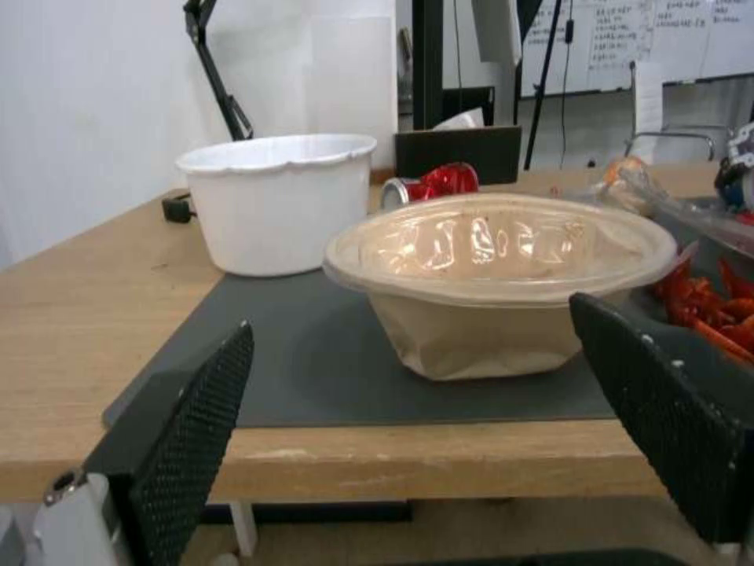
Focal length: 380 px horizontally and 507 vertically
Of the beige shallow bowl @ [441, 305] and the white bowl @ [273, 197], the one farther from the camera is the white bowl.
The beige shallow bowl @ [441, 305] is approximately 6.0 in in width.
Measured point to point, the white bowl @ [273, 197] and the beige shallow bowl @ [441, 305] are 8.8 in apart.
